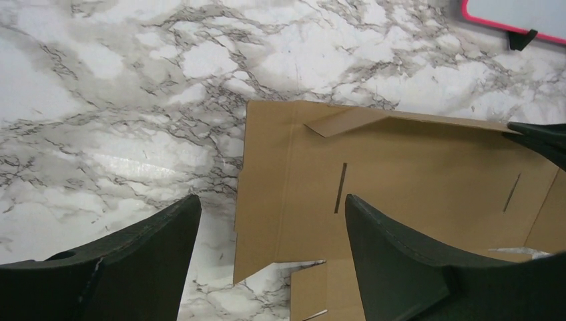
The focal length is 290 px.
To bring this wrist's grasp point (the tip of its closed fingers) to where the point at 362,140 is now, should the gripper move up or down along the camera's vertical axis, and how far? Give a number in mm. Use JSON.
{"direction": "up", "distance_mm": 45}

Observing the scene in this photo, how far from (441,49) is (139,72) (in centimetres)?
39.9

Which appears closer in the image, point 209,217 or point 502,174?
point 209,217

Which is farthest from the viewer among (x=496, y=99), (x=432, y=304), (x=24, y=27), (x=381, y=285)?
(x=496, y=99)

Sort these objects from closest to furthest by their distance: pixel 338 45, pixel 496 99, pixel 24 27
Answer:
pixel 24 27 → pixel 338 45 → pixel 496 99

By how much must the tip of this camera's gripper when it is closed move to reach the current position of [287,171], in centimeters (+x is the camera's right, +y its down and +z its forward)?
(0.9, -1.1, 14.7)

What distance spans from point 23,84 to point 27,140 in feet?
0.168

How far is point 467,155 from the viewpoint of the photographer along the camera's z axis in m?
0.355

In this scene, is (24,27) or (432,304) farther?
(24,27)

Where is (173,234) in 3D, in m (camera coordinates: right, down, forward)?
(-0.044, 0.027, 0.112)

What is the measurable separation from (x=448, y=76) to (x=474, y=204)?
0.184 meters

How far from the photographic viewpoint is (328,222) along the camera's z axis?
1.081 ft

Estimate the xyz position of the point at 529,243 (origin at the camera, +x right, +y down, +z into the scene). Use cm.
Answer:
(36.3, 11.9, 42.6)

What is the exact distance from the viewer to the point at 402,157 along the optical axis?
1.096 ft

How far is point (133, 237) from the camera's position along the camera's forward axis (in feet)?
0.292

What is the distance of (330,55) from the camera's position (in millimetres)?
357

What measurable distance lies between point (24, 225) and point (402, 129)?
15.05 inches

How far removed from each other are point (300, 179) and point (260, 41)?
164 millimetres

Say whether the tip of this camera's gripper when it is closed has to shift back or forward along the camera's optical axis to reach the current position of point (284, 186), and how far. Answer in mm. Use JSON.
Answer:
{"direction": "forward", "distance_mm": 150}

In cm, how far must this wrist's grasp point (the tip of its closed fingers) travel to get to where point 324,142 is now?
16.6

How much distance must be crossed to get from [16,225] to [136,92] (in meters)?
0.158

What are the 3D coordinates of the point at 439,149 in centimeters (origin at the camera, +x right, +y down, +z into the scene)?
(18.4, -1.7, 34.3)

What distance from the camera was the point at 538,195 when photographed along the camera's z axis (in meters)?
0.404

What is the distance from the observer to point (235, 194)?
315mm

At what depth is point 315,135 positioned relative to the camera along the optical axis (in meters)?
0.297

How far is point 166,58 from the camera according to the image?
0.299 meters
